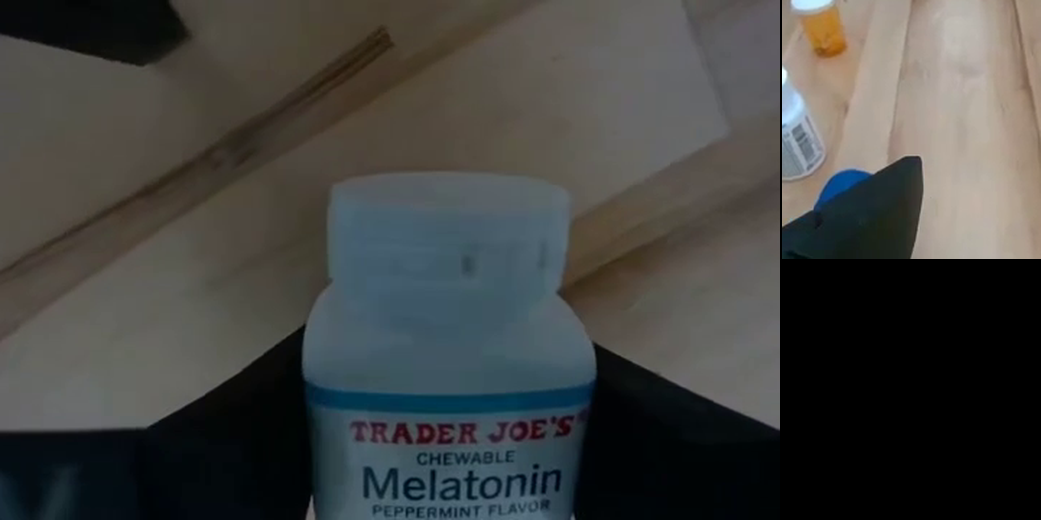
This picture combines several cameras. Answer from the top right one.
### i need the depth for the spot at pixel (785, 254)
About 66 millimeters

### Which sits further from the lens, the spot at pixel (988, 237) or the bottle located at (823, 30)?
The bottle located at (823, 30)

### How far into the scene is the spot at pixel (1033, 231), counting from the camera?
About 320 millimeters

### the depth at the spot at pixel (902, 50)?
About 501 millimeters

